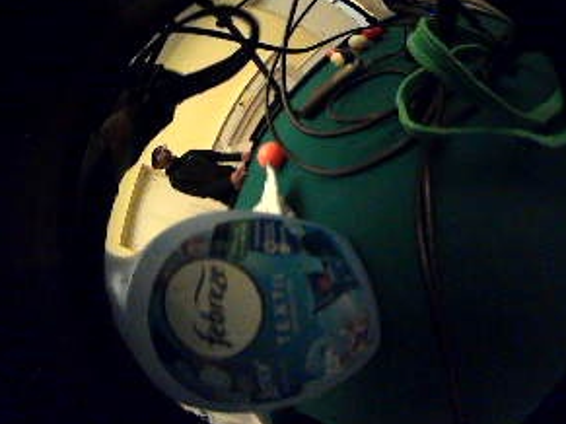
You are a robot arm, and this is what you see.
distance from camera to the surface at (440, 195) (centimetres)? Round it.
roughly 6 centimetres
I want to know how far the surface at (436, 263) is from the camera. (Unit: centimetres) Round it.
roughly 5 centimetres
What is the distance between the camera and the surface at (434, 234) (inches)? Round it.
roughly 2 inches
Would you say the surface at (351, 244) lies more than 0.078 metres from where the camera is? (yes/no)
yes
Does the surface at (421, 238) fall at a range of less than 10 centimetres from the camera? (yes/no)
yes
